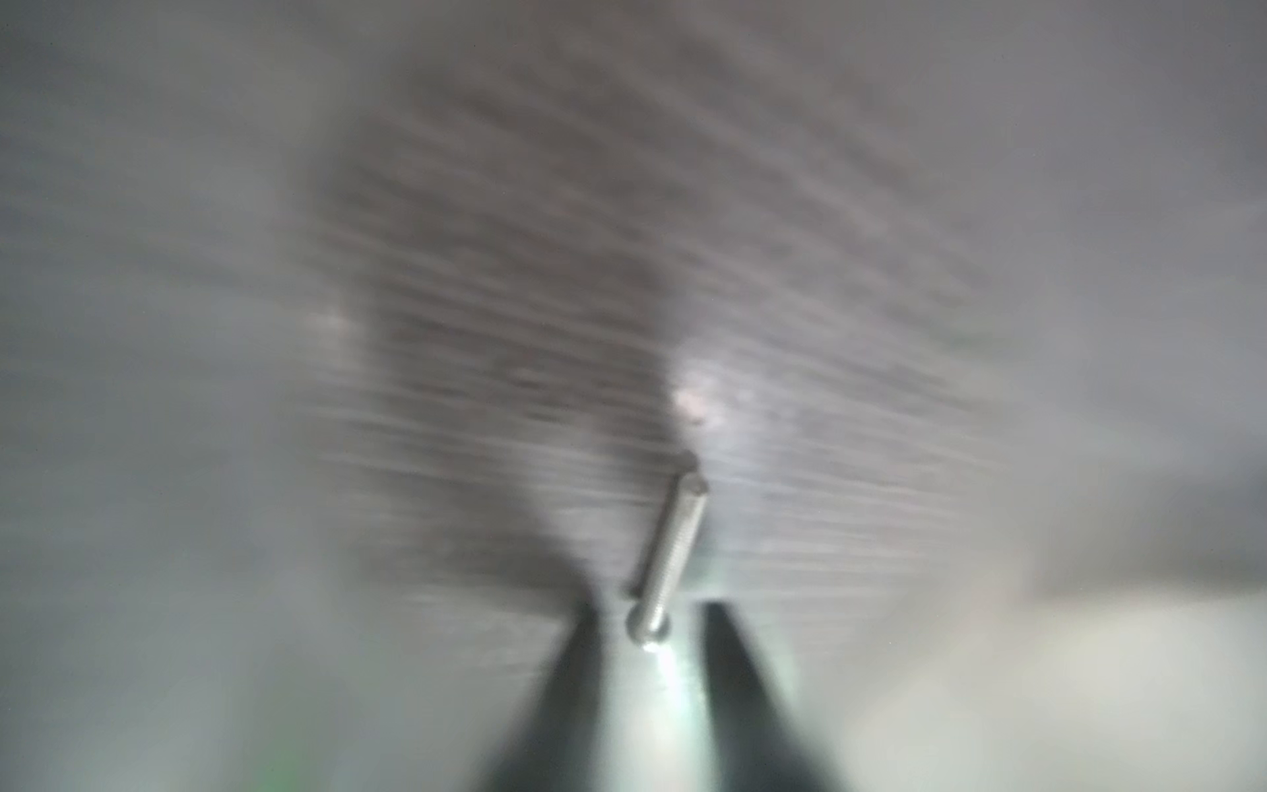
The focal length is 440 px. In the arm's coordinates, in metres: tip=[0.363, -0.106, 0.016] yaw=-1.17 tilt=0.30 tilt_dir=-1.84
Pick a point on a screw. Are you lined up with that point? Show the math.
Screw: pixel (649, 617)
Where the gripper would land: (638, 632)
Offset right in the picture ≈ 0.002 m
Offset up in the picture ≈ 0.006 m
Picture right, in the arm's axes = (cos(yaw), sin(yaw)) = (cos(-1.17), sin(-1.17)) = (0.390, -0.921)
Picture up, in the arm's axes = (-sin(yaw), cos(yaw)) = (0.921, 0.390)
Move = offset right × picture right + offset up × picture up = 0.002 × (0.390, -0.921) + 0.006 × (0.921, 0.390) = (0.006, 0.000) m
Target = tip + move = (0.363, -0.106) + (0.006, 0.000) = (0.369, -0.106) m
Length of the move = √(0.006² + 0.000²) = 0.006 m
Lined up (within 0.02 m)? 0.006 < 0.02, so yes
